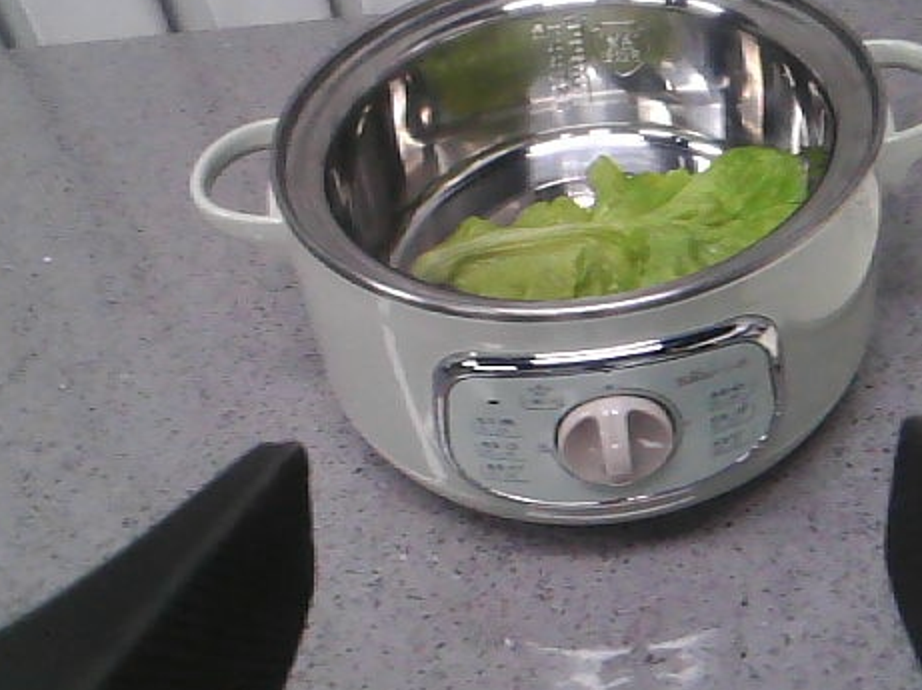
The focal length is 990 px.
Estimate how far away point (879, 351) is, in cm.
45.5
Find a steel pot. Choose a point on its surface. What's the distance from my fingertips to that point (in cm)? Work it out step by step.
Where the fingertips would meet: pixel (598, 494), depth: about 12.0 cm
Steel pot: pixel (377, 349), depth: about 33.9 cm
Ahead = object depth - fingertip depth = 33.9 - 12.0 = 21.9 cm
Right of the fingertips: about -7.5 cm
Down from the fingertips: about 0.5 cm
Straight-line distance = sqrt(ahead^2 + right^2 + down^2) = sqrt(21.9^2 + (-7.5)^2 + 0.5^2) = 23.2 cm
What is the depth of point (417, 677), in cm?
36.4
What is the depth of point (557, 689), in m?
0.356
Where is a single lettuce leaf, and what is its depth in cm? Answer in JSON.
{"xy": [637, 219], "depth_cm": 42.4}
